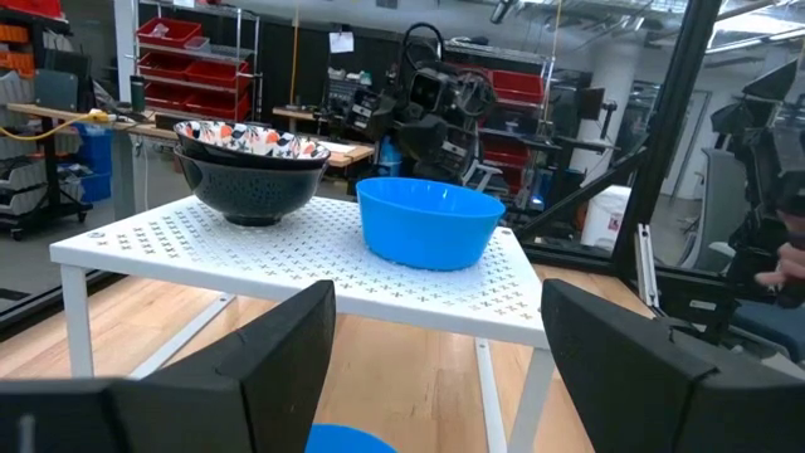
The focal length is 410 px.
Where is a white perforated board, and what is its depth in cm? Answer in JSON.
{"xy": [174, 244], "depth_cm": 27.1}
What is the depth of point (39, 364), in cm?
33.5
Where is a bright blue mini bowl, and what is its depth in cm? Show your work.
Pixel: (429, 219)
Endpoints: (361, 213), (491, 235)
Span in the image = sqrt((491 - 361)^2 + (235 - 213)^2) = 132 px
Physical span: about 9.6 cm
Distance from the camera = focal length * physical span / span in the image = 410 * 9.6 / 132 = 29.8 cm
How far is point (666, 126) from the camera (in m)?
0.682
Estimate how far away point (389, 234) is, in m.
0.289
